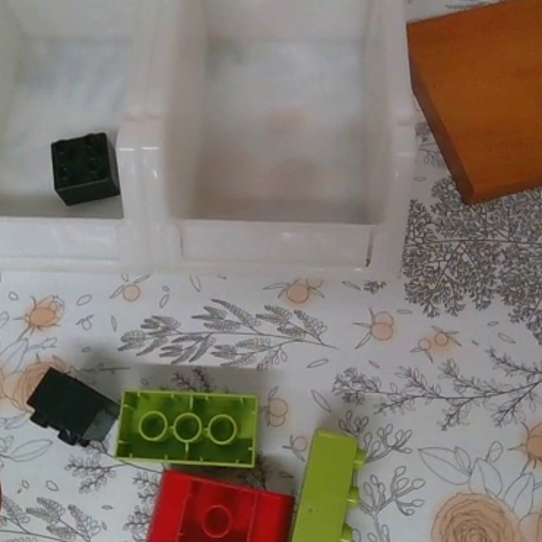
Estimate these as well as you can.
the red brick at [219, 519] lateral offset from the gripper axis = 2.4 centimetres left
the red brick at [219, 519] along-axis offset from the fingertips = 10.6 centimetres
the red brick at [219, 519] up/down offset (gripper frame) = 13.8 centimetres down
